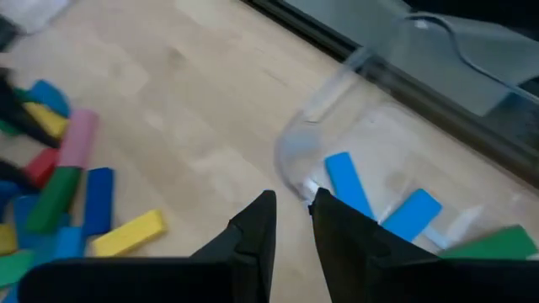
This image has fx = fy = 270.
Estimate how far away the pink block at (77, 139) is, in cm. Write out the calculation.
Physical size ≈ 7.2 cm
Endpoints: (71, 166), (85, 109)
Size in pixels = √((85 - 71)² + (166 - 109)²) = 59 px
Distance = focal length · physical size / size in pixels = 270 · 7.2 / 59 = 32.9 cm
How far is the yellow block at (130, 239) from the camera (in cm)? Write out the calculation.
Physical size ≈ 2.7 cm
Endpoints: (123, 224), (135, 248)
Size in pixels = √((135 - 123)² + (248 - 224)²) = 27 px
Distance = focal length · physical size / size in pixels = 270 · 2.7 / 27 = 27.0 cm
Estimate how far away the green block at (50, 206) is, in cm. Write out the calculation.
Physical size ≈ 7.4 cm
Endpoints: (37, 232), (72, 167)
Size in pixels = √((72 - 37)² + (232 - 167)²) = 74 px
Distance = focal length · physical size / size in pixels = 270 · 7.4 / 74 = 27.0 cm
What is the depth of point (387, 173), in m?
0.270
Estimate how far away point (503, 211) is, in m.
0.245
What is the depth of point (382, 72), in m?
0.289
